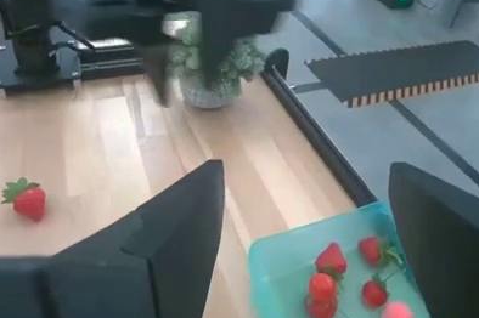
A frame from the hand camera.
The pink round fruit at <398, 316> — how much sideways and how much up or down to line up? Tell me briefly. 11.4cm right and 25.5cm down, roughly.
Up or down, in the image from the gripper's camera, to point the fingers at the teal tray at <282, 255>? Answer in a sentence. Go down.
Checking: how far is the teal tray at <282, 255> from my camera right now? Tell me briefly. Estimated at 40.7cm.
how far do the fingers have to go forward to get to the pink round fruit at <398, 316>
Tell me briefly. Something like 19.4cm.
